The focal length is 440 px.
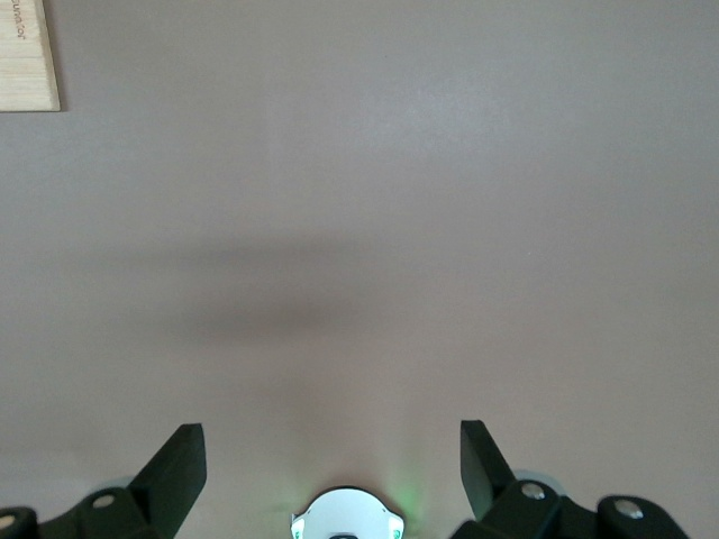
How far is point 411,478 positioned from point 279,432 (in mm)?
232

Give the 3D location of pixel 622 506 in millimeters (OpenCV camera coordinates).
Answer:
(59, 53, 97)

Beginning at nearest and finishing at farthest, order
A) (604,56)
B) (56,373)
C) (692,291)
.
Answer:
(604,56), (692,291), (56,373)

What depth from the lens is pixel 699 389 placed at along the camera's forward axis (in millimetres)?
667

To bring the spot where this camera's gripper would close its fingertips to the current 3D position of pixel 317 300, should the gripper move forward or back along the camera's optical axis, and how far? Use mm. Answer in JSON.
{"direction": "forward", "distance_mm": 482}

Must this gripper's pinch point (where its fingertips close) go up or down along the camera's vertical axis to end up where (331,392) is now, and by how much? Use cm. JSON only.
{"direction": "down", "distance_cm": 13.0}

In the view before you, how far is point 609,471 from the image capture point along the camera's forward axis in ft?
2.31

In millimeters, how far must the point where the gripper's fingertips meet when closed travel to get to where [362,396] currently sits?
536

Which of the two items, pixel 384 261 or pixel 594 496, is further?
pixel 594 496

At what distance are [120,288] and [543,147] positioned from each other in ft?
2.10

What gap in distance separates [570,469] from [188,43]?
857 mm

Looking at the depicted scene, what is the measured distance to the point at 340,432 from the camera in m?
0.70

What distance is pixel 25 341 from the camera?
0.67 m

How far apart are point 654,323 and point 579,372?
0.13m

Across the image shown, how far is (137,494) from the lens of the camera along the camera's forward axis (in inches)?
4.54

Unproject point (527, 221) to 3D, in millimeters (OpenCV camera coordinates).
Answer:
(233, -70, 612)

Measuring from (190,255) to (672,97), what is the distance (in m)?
0.69

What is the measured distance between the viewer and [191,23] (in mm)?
559

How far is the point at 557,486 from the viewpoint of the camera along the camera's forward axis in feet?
2.34

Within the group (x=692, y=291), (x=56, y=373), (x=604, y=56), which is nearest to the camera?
(x=604, y=56)

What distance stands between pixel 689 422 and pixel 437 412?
15.70 inches

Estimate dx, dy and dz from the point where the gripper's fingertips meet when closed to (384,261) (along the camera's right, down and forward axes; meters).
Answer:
(0.043, -0.074, 0.466)

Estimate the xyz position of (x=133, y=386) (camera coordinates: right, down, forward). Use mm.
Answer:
(-364, 184, 685)

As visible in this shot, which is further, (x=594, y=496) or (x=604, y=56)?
(x=594, y=496)

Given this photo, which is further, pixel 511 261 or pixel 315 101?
pixel 511 261

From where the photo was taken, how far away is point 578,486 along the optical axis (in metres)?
0.71

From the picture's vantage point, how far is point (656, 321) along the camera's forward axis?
64.3cm
